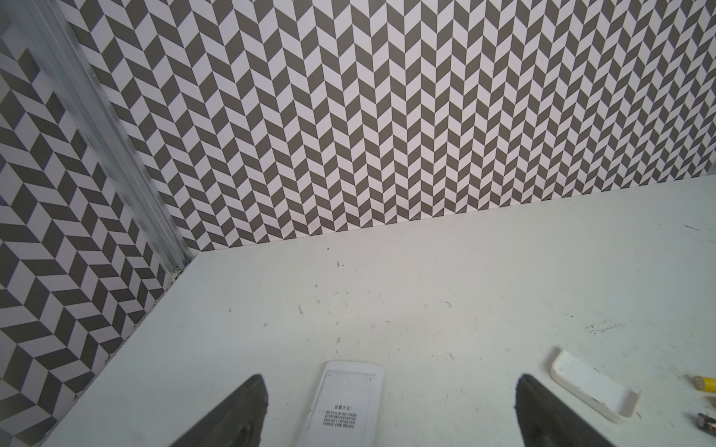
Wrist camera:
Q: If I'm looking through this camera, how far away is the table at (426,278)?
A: 13.6 inches
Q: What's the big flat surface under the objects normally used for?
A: It's normally used for holding items and working on them.
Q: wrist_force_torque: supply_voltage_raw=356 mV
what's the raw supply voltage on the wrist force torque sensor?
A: The raw supply voltage reads 356 mV.
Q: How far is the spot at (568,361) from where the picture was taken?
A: 9.3 inches
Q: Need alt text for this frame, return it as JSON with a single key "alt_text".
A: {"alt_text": "White scuffed work surface with a few small objects on it, in front of walls covered in a dark and light chevron pattern."}
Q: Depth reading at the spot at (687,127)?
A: 20.9 inches
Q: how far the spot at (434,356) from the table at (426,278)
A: 4.5 inches
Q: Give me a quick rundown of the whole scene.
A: A white, marked-up surface holds a white flat item with dark printed text, a smaller white rectangular piece, and some small yellow and dark items at the right edge. Behind it are walls with a dark and light zigzag pattern, meeting at a grey corner post on the left. Two dark blurry shapes, likely the gripper's fingers, poke in at the bottom.
